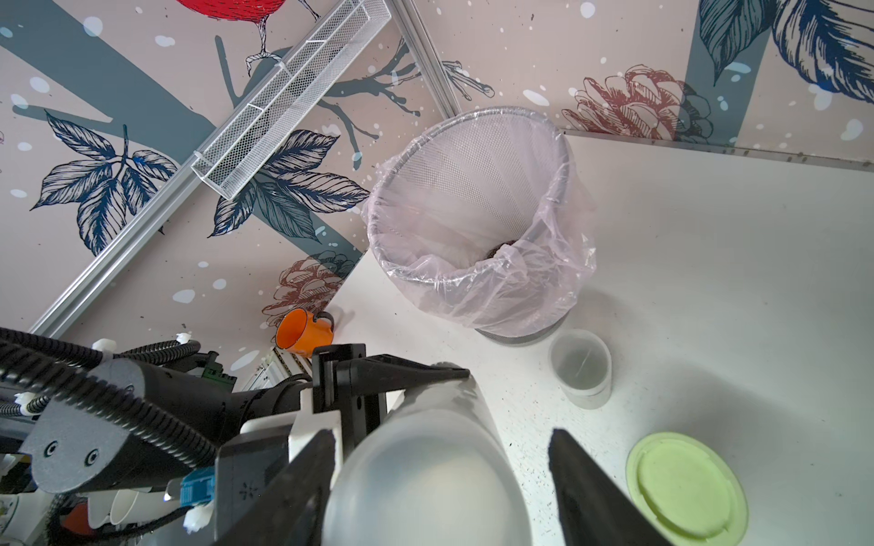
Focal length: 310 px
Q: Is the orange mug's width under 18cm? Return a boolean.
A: True
